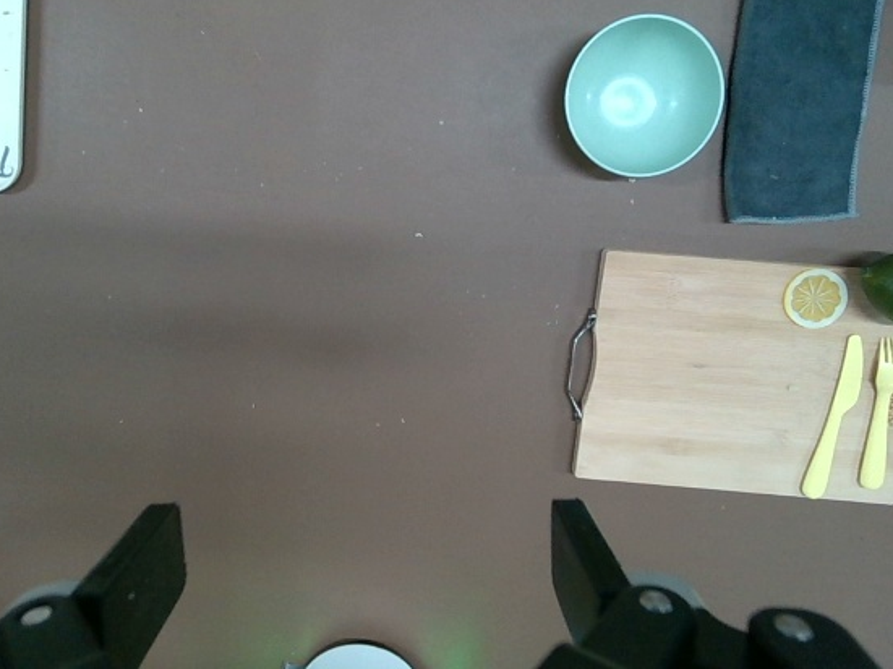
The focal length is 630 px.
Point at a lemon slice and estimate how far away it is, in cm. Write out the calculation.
Location: (816, 295)
Endpoints: (785, 298), (846, 298)
Apparent span = 846 - 785 = 61 px
Real span ≈ 5.7 cm
Depth = focal length · real span / apparent span = 630 · 5.7 / 61 = 58.9 cm
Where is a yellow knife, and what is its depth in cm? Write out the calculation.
Location: (816, 481)
Endpoints: (811, 498), (861, 340)
Apparent span = √((861 - 811)² + (498 - 340)²) = 166 px
Real span ≈ 16.7 cm
Depth = focal length · real span / apparent span = 630 · 16.7 / 166 = 63.4 cm
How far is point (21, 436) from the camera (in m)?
0.67
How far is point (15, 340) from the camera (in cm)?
64.9
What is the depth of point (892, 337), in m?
0.59
